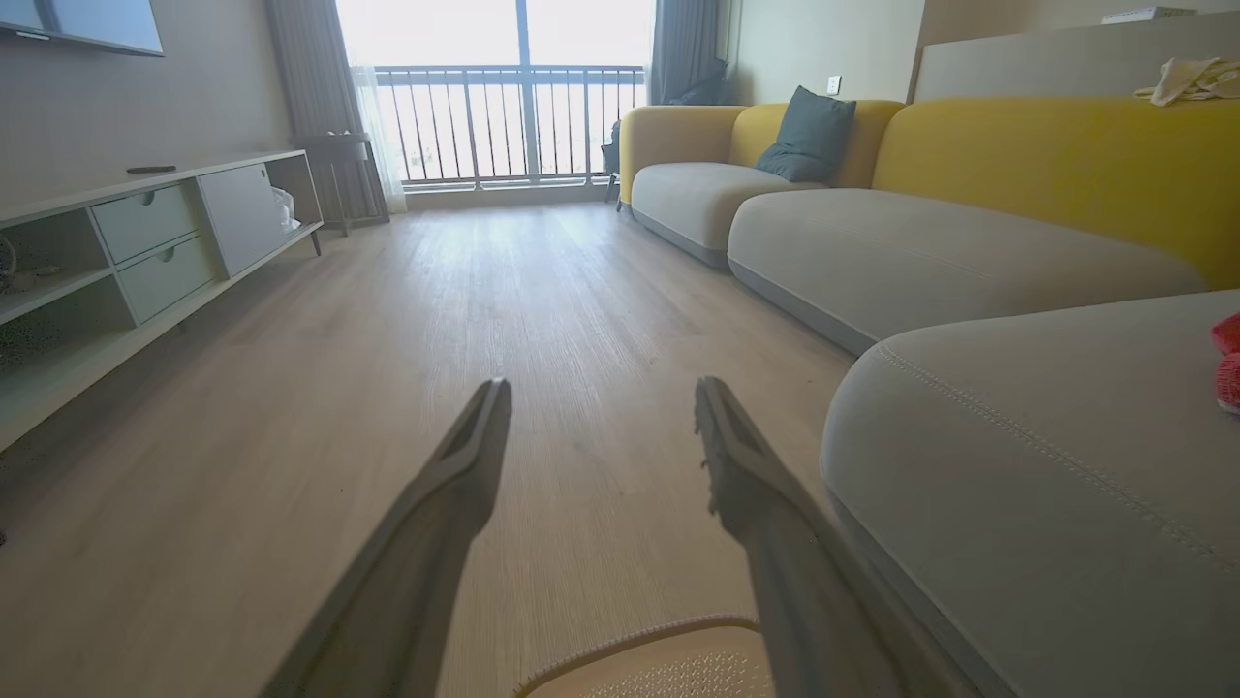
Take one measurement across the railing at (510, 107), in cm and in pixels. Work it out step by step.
Physical size ~ 74.1 cm
Edges: (510, 66), (511, 180)
Size in the image = sqrt((511 - 510)**2 + (180 - 66)**2) = 114 px
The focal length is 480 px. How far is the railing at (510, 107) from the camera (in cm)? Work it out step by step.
Depth = focal length * physical size / size in the image = 480 * 74.1 / 114 = 312.0 cm
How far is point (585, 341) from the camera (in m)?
1.38
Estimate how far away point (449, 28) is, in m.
2.98
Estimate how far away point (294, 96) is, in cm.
273.7
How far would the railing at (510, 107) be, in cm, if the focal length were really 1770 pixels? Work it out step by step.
Depth = focal length * physical size / size in the image = 1770 * 74.1 / 114 = 1150.5 cm
